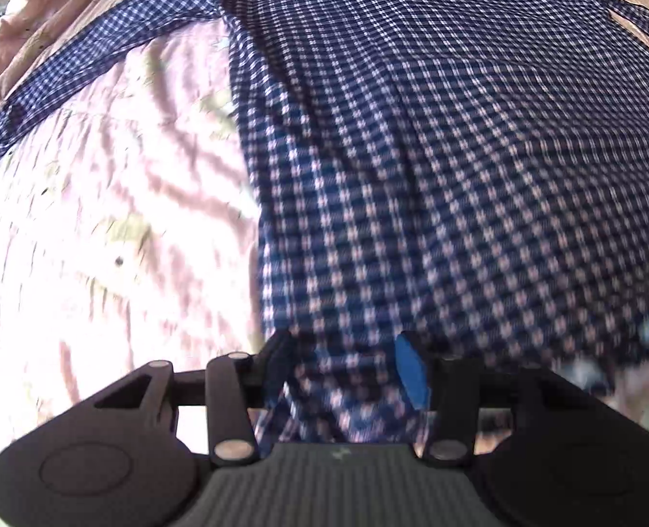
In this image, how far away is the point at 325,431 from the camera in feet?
0.42

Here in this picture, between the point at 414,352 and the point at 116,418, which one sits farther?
the point at 414,352

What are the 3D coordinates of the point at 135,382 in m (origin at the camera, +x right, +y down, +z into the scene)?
(-0.051, 0.032, 0.084)

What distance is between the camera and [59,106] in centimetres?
26.9

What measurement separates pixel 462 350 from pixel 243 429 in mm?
94

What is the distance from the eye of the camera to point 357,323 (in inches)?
5.66

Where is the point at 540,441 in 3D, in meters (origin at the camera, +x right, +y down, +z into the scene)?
(0.041, 0.035, 0.054)

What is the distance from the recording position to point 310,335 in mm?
144

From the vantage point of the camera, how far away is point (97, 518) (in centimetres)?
3.6

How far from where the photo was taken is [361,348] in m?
0.14

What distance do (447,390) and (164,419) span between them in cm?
6.8

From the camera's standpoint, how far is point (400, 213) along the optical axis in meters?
0.16

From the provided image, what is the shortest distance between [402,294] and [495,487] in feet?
0.34

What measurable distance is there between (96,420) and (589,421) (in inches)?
4.20

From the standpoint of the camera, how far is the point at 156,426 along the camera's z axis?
64 millimetres

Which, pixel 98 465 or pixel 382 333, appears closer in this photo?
pixel 98 465

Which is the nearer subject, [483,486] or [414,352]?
[483,486]
